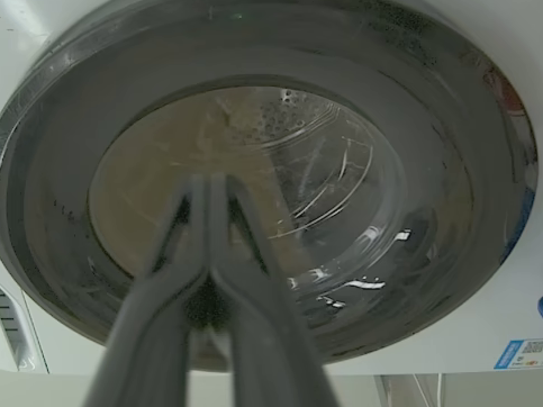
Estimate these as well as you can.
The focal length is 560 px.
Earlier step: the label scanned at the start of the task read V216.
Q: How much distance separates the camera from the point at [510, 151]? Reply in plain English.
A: The distance between the camera and the point at [510, 151] comes out to 46.9 centimetres.
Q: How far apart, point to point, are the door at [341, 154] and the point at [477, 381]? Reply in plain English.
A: As the crow flies, the door at [341, 154] to the point at [477, 381] is 80.3 centimetres.
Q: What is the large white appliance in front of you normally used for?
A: Washing clothes
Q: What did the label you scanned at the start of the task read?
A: V216
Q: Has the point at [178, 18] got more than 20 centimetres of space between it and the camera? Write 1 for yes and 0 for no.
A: 1
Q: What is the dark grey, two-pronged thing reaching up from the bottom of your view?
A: Your gripper
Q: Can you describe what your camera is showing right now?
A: A grey gripper points at the closed round door of a white front-loading washing machine, with part of the metal drum visible through the glass.
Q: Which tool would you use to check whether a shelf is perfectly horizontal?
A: A spirit level
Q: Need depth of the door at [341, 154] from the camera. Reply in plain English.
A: Measured from the camera, the door at [341, 154] is 57.1 centimetres away.
